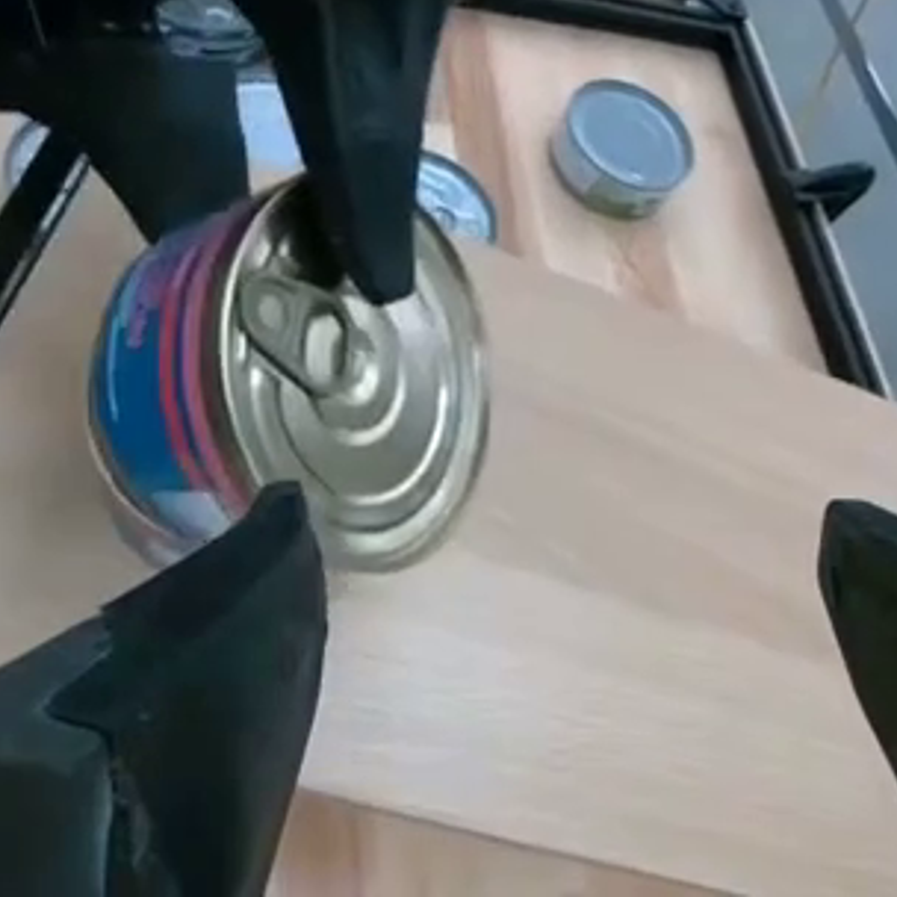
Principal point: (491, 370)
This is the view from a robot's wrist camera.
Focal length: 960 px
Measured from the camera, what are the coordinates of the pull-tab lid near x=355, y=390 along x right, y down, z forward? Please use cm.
(-2.9, 0.4, 19.6)

